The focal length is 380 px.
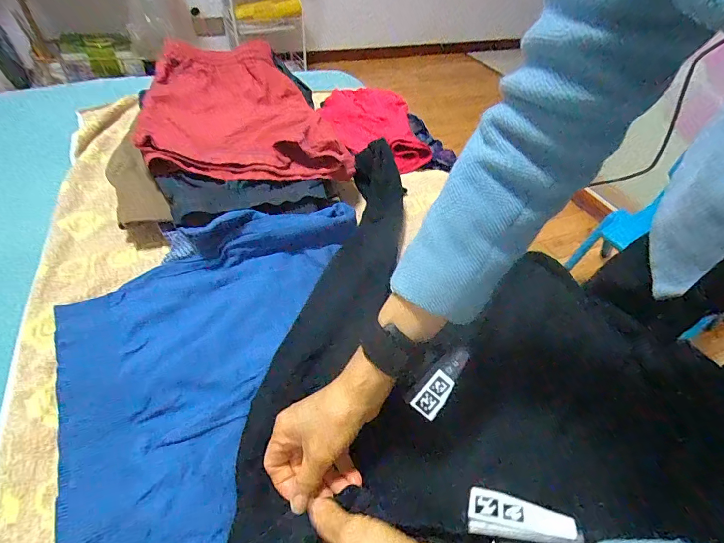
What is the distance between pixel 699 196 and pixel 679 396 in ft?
0.76

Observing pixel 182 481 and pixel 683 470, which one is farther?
pixel 683 470

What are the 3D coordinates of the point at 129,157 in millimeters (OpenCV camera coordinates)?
(-330, -162, 545)

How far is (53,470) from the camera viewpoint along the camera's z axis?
32.9 cm

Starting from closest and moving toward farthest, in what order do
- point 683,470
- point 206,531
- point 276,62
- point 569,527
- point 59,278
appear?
point 569,527
point 206,531
point 683,470
point 59,278
point 276,62

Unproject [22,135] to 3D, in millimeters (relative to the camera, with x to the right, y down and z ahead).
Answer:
(-782, -313, 885)

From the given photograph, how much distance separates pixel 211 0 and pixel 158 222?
1849 millimetres

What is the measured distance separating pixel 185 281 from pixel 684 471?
0.58 metres

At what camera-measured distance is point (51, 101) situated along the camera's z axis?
0.88 metres

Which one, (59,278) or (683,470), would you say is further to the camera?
(59,278)

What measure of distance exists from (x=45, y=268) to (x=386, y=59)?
2.45 meters

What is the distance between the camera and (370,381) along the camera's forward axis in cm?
30.4

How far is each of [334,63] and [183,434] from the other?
2547 mm

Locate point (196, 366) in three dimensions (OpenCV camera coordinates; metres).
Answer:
(-0.170, 0.098, 0.395)

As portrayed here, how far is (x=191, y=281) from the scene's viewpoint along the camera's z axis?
0.47 metres

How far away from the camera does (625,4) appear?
0.19 metres

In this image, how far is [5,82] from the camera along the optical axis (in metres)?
1.86

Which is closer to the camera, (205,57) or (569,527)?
(569,527)

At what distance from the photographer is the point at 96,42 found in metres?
1.60

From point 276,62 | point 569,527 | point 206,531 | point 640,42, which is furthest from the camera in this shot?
point 276,62

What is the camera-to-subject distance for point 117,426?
352 millimetres

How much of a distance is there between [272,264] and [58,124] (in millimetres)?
806

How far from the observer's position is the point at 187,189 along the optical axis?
50.4cm
